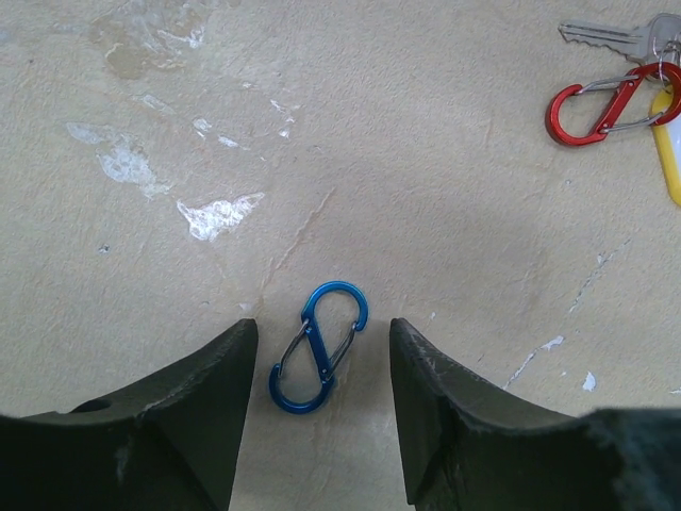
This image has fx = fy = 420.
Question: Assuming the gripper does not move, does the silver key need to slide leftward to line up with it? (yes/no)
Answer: Yes.

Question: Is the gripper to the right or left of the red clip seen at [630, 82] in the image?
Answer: left

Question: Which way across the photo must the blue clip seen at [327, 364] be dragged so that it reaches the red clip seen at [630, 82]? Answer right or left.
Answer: right

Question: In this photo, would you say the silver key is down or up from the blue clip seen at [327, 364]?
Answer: up

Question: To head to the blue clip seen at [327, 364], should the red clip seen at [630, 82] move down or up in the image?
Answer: down

